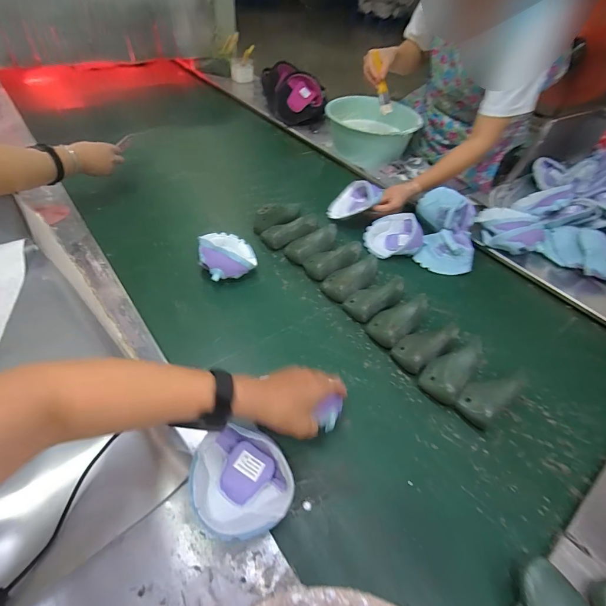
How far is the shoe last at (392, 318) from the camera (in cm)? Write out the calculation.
Opposite edges: (372, 340), (426, 297)
Real span ≈ 13.7 cm
Span in pixels = √((426 − 372)² + (340 − 297)²) = 69 px
Focal length ≈ 350 px
Depth = focal length × real span / span in pixels = 350 × 13.7 / 69 = 69.5 cm
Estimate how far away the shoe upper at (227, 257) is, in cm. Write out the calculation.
Opposite edges: (198, 258), (257, 258)
Real span ≈ 12.9 cm
Span in pixels = 257 − 198 = 59 px
Depth = focal length × real span / span in pixels = 350 × 12.9 / 59 = 76.5 cm
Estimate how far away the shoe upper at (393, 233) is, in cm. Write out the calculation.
Opposite edges: (362, 236), (423, 235)
Real span ≈ 15.0 cm
Span in pixels = √((423 − 362)² + (236 − 235)²) = 61 px
Depth = focal length × real span / span in pixels = 350 × 15.0 / 61 = 86.1 cm
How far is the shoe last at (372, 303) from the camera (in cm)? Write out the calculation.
Opposite edges: (348, 315), (403, 280)
Real span ≈ 13.4 cm
Span in pixels = √((403 − 348)² + (315 − 280)²) = 65 px
Depth = focal length × real span / span in pixels = 350 × 13.4 / 65 = 72.2 cm
